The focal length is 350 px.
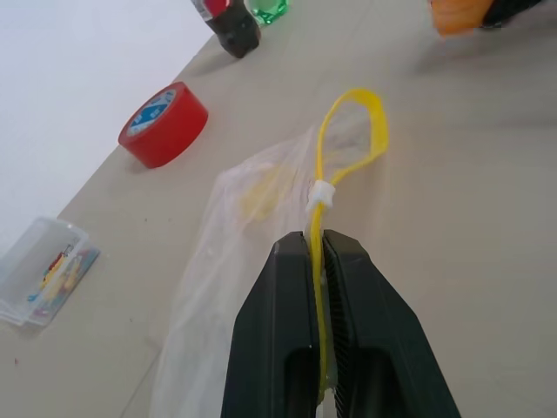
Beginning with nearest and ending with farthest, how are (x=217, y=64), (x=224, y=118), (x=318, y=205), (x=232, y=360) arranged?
1. (x=232, y=360)
2. (x=318, y=205)
3. (x=224, y=118)
4. (x=217, y=64)

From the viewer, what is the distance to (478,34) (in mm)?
241

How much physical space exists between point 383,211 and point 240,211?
102mm

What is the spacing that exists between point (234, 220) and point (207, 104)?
10.92 inches

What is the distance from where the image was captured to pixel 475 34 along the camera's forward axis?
9.56 inches

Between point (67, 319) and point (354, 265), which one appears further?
point (67, 319)

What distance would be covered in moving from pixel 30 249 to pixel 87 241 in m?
0.128

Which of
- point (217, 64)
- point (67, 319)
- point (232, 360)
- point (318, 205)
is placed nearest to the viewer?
point (232, 360)

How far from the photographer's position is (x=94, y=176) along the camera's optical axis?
553 millimetres

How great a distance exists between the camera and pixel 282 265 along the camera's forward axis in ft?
0.247

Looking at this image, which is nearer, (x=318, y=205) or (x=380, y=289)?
(x=380, y=289)

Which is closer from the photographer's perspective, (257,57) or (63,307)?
(63,307)

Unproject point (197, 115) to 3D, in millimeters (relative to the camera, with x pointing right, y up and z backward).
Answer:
(-101, 120, -427)

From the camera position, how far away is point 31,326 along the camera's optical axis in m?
0.352

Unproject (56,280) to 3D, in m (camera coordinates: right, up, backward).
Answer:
(-0.225, -0.071, -0.342)

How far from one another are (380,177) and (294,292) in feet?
0.518

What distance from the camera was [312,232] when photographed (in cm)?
9.0

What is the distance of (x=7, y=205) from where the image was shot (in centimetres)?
53.1

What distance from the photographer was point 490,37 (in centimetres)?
23.3

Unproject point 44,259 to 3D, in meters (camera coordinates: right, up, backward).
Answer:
(-0.289, -0.059, -0.417)

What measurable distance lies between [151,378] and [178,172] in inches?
9.06

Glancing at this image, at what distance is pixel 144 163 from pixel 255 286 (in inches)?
15.99

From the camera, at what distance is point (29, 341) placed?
0.336 meters
